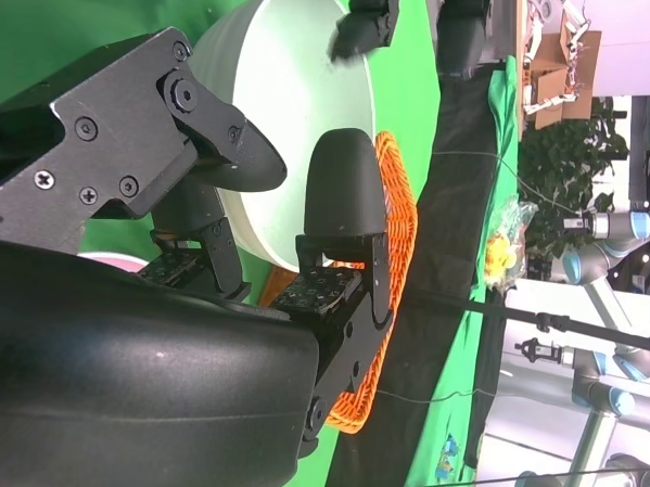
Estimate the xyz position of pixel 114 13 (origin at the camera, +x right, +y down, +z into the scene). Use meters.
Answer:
(-0.129, -0.141, 0.253)

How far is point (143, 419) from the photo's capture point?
73 millimetres

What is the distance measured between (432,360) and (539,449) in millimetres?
1159

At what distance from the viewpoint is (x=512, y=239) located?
111.6cm

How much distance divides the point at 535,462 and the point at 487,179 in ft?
4.271

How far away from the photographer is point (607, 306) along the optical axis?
5.056 ft

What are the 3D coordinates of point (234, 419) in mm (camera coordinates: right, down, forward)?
(-19, 37, 90)

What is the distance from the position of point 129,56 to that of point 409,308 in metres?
0.968

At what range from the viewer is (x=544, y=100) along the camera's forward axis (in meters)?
2.164

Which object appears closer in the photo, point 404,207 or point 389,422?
point 404,207

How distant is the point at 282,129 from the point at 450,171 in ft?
2.933

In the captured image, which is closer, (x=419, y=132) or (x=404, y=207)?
(x=404, y=207)

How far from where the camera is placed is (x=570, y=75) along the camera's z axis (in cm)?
217.0

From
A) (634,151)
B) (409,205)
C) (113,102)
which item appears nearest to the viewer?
(113,102)

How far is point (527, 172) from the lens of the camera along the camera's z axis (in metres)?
4.214

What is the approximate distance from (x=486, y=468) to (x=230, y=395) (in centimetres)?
203.0

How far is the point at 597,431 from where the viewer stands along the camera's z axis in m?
1.268

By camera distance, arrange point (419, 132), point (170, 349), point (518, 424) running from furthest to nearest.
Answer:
point (518, 424) → point (419, 132) → point (170, 349)

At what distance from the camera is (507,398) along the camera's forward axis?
184.2cm

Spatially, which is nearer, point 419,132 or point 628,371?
point 419,132

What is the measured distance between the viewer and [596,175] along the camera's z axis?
415.5 centimetres

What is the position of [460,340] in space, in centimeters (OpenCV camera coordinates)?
(31.5, 22.4, 98.2)

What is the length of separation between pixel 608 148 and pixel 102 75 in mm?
5066
